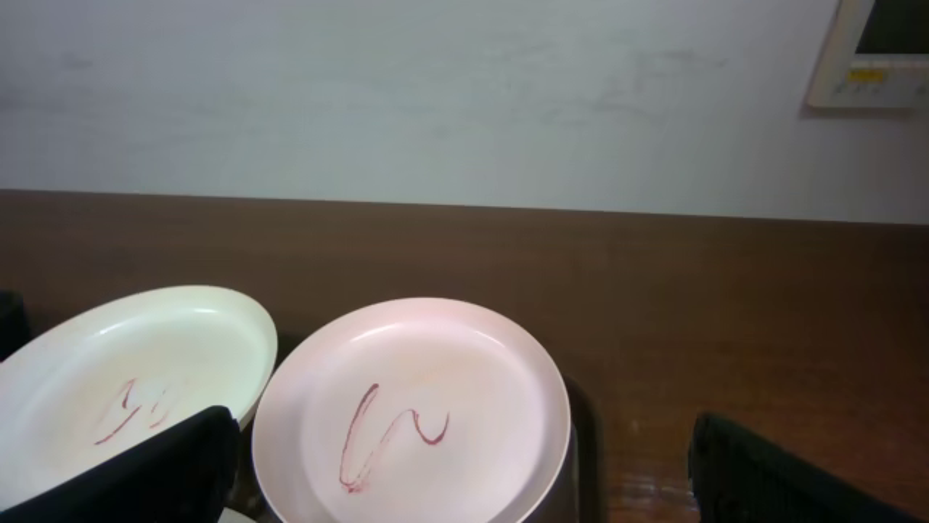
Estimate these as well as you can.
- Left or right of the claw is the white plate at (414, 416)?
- Left.
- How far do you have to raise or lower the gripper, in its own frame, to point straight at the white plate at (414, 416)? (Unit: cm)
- Down 13.9 cm.
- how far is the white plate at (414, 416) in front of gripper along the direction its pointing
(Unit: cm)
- 15.4 cm.
